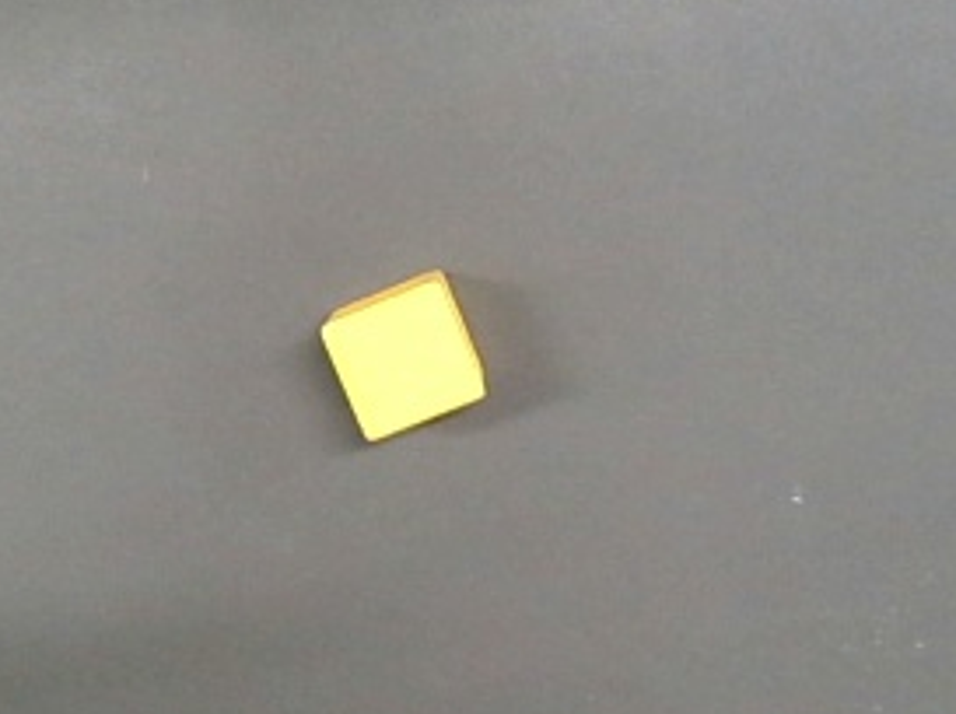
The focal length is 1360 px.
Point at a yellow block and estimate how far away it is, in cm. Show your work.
Location: (400, 351)
Endpoints: (340, 382), (467, 330)
Size in the image = √((467 − 340)² + (382 − 330)²) = 137 px
Actual size ≈ 5.3 cm
Distance = focal length × actual size / size in the image = 1360 × 5.3 / 137 = 52.6 cm
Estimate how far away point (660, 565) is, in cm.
59.6
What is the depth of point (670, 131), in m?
0.561
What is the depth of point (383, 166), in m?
0.567
